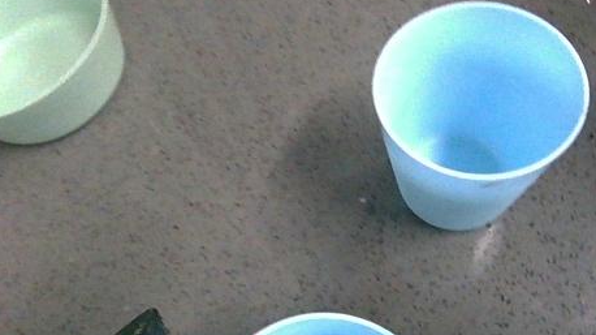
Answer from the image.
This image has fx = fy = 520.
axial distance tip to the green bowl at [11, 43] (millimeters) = 257
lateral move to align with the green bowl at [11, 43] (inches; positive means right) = -8.3
